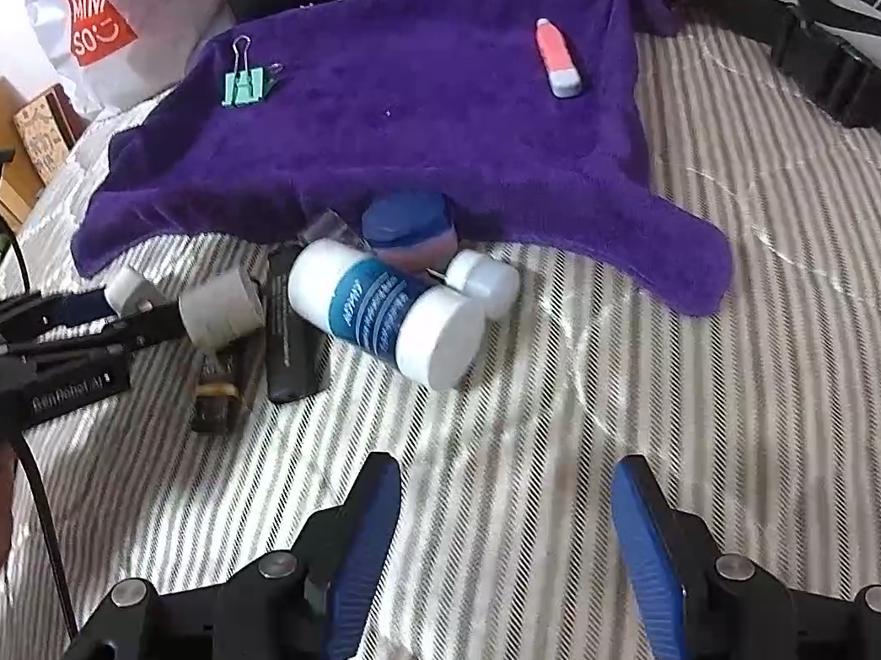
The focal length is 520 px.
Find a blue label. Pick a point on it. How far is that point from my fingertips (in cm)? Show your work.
Where the fingertips would meet: at (511, 477), depth ≈ 12.9 cm
Blue label: at (371, 303), depth ≈ 18.0 cm
Forward = object depth − fingertip depth = 18.0 − 12.9 = 5.1 cm
Right of the fingertips ≈ -4.9 cm
Down from the fingertips ≈ -4.7 cm
Distance = √(forward² + right² + down²) = √(5.1² + (-4.9)² + (-4.7)²) = 8.5 cm
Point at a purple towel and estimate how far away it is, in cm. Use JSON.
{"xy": [404, 90], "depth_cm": 29.4}
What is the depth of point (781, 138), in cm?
24.1
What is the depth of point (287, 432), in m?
0.197
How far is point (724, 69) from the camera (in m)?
0.276
